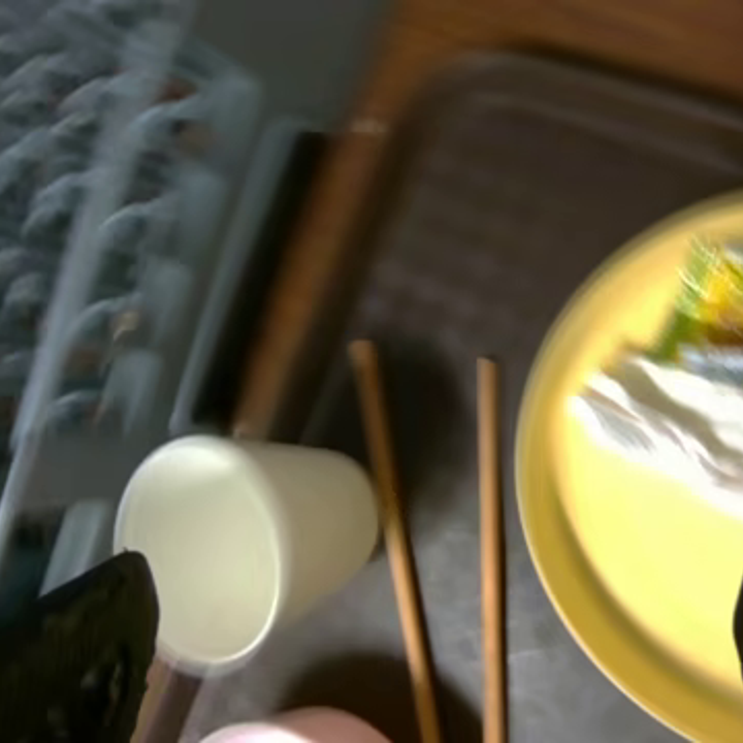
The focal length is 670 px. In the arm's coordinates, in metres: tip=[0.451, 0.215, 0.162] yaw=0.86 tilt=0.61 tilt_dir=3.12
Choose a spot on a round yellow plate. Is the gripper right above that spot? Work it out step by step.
Round yellow plate: at (638, 554)
Spot straight below the gripper: (624, 473)
Offset right in the picture ≈ 0.006 m
Offset up in the picture ≈ -0.029 m
Picture right, in the arm's axes = (cos(yaw), sin(yaw)) = (cos(0.86), sin(0.86)) = (0.652, 0.758)
Picture up, in the arm's axes = (-sin(yaw), cos(yaw)) = (-0.758, 0.652)
Move = offset right × picture right + offset up × picture up = 0.006 × (0.652, 0.758) + (-0.029) × (-0.758, 0.652) = (0.026, -0.014) m
New position = tip + move = (0.451, 0.215) + (0.026, -0.014) = (0.477, 0.201) m
Distance to move = √(0.026² + (-0.014)²) = 0.030 m
Lined up (within 0.02 m)? 0.030 ≥ 0.02, so no
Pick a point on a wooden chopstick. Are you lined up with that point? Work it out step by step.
Wooden chopstick: at (364, 353)
Spot straight below the gripper: (624, 473)
Offset right in the picture ≈ -0.113 m
Offset up in the picture ≈ 0.047 m
Picture right, in the arm's axes = (cos(yaw), sin(yaw)) = (cos(0.86), sin(0.86)) = (0.652, 0.758)
Picture up, in the arm's axes = (-sin(yaw), cos(yaw)) = (-0.758, 0.652)
Move = offset right × picture right + offset up × picture up = -0.113 × (0.652, 0.758) + 0.047 × (-0.758, 0.652) = (-0.109, -0.055) m
New position = tip + move = (0.451, 0.215) + (-0.109, -0.055) = (0.342, 0.160) m
Distance to move = √((-0.109)² + (-0.055)²) = 0.122 m
Lined up (within 0.02 m)? 0.122 ≥ 0.02, so no
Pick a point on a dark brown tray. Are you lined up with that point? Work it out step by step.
Dark brown tray: at (552, 153)
Spot straight below the gripper: (624, 473)
Offset right in the picture ≈ -0.027 m
Offset up in the picture ≈ 0.125 m
Picture right, in the arm's axes = (cos(yaw), sin(yaw)) = (cos(0.86), sin(0.86)) = (0.652, 0.758)
Picture up, in the arm's axes = (-sin(yaw), cos(yaw)) = (-0.758, 0.652)
Move = offset right × picture right + offset up × picture up = -0.027 × (0.652, 0.758) + 0.125 × (-0.758, 0.652) = (-0.112, 0.061) m
New position = tip + move = (0.451, 0.215) + (-0.112, 0.061) = (0.339, 0.276) m
Distance to move = √((-0.112)² + 0.061²) = 0.128 m
Lined up (within 0.02 m)? 0.128 ≥ 0.02, so no
